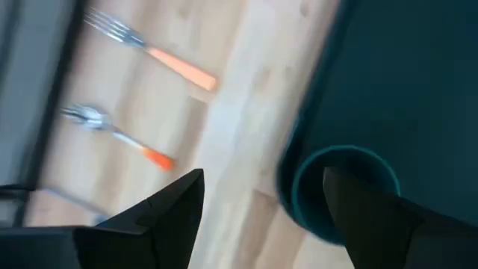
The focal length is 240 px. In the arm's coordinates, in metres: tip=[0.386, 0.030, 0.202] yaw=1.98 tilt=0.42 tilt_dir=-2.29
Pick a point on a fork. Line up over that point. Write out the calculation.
Fork: pixel (103, 22)
Going straight down, the gripper lands at: (280, 156)
Offset right in the image ≈ -0.255 m
Offset up in the image ≈ 0.199 m
Image right, in the arm's axes = (cos(yaw), sin(yaw)) = (cos(1.98), sin(1.98)) = (-0.398, 0.917)
Image up, in the arm's axes = (-sin(yaw), cos(yaw)) = (-0.917, -0.398)
Move = offset right × image right + offset up × image up = -0.255 × (-0.398, 0.917) + 0.199 × (-0.917, -0.398) = (-0.081, -0.313) m
Target = tip + move = (0.386, 0.030) + (-0.081, -0.313) = (0.305, -0.283) m
Distance to move = √((-0.081)² + (-0.313)²) = 0.323 m
Lined up before the move (within 0.02 m)? 0.323 ≥ 0.02, so no
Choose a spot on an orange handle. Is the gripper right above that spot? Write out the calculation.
Orange handle: pixel (195, 75)
Going straight down, the gripper lands at: (280, 156)
Offset right in the image ≈ -0.113 m
Offset up in the image ≈ 0.111 m
Image right, in the arm's axes = (cos(yaw), sin(yaw)) = (cos(1.98), sin(1.98)) = (-0.398, 0.917)
Image up, in the arm's axes = (-sin(yaw), cos(yaw)) = (-0.917, -0.398)
Move = offset right × image right + offset up × image up = -0.113 × (-0.398, 0.917) + 0.111 × (-0.917, -0.398) = (-0.057, -0.148) m
Target = tip + move = (0.386, 0.030) + (-0.057, -0.148) = (0.329, -0.118) m
Distance to move = √((-0.057)² + (-0.148)²) = 0.159 m
Lined up (within 0.02 m)? 0.159 ≥ 0.02, so no
